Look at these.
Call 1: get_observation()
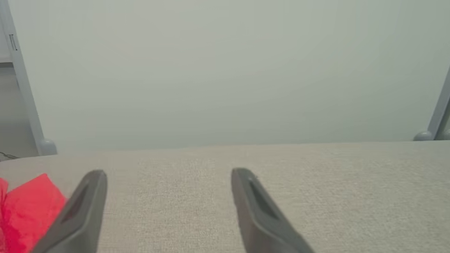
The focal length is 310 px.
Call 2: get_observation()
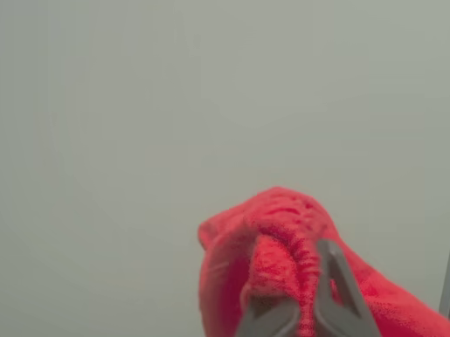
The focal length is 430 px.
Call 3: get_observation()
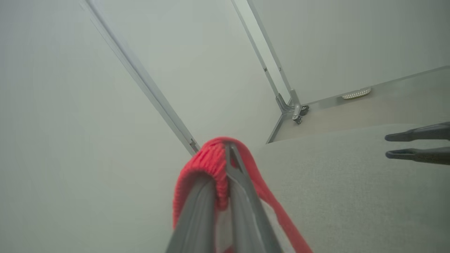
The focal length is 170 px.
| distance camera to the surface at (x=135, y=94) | 640 mm. |
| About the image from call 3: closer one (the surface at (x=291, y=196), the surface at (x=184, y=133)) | The surface at (x=291, y=196). |
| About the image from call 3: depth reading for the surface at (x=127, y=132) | 589 mm. |
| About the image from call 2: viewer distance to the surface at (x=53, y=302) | 553 mm. |
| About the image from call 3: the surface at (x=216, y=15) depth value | 1049 mm. |
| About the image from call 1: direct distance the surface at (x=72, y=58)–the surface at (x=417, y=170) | 630 mm. |
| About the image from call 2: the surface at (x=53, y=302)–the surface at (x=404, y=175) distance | 500 mm. |
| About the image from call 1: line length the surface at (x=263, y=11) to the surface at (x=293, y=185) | 396 mm. |
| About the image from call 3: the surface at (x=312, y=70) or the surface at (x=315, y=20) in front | The surface at (x=315, y=20). |
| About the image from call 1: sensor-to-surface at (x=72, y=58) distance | 639 mm. |
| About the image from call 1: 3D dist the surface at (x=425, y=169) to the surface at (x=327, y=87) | 343 mm. |
